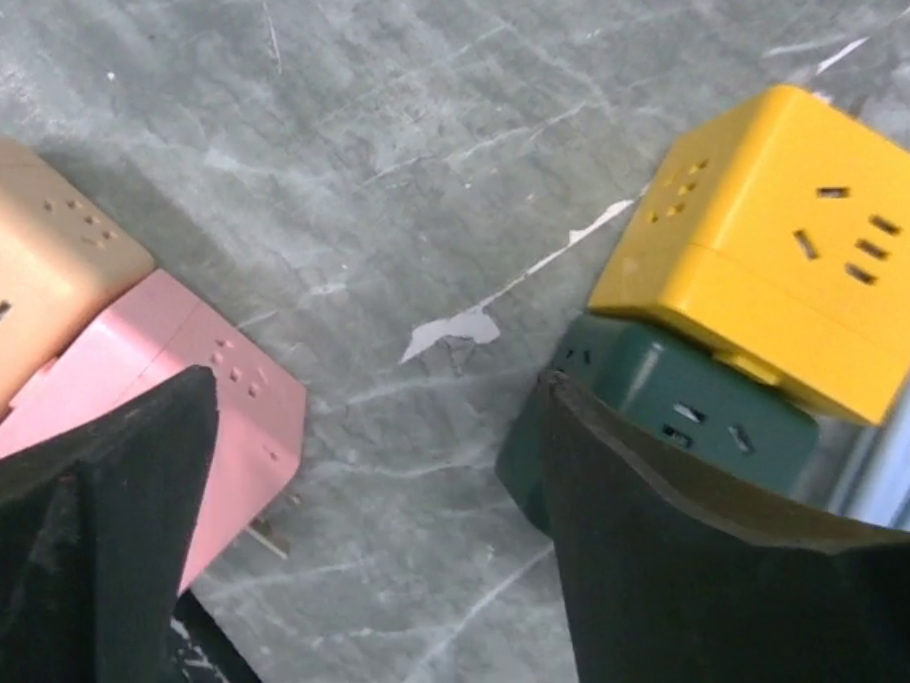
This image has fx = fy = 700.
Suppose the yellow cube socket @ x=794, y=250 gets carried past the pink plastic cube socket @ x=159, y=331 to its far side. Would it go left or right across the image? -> left
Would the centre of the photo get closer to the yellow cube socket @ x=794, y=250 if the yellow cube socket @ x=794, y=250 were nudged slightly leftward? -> yes
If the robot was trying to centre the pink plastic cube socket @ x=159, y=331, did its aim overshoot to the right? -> yes
